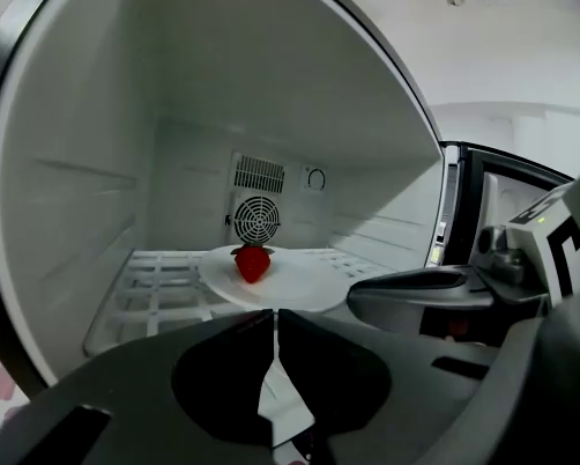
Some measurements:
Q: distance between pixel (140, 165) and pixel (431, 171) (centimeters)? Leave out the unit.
38.1
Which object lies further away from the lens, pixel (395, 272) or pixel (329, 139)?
pixel (395, 272)
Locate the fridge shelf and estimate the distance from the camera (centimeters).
(156, 279), 13.1 centimeters
